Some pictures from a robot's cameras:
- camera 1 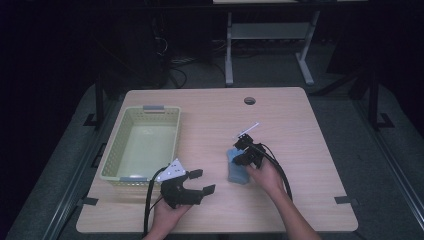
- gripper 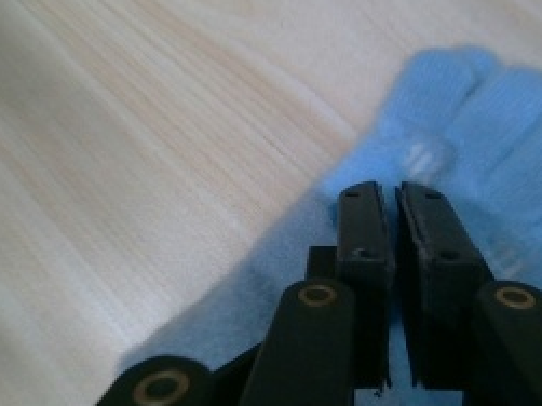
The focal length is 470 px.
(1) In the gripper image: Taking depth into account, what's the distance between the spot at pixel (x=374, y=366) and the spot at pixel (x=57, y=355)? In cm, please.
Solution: 11.1
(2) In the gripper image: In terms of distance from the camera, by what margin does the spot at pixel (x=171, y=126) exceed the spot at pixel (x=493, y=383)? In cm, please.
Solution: 9.2
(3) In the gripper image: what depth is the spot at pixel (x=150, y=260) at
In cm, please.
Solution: 14.5
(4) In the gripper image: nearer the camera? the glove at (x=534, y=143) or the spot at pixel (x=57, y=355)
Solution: glove at (x=534, y=143)
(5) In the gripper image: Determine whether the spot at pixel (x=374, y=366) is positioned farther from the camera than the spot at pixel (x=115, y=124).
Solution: No.
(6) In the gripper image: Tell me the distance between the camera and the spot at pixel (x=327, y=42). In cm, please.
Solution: 14.1
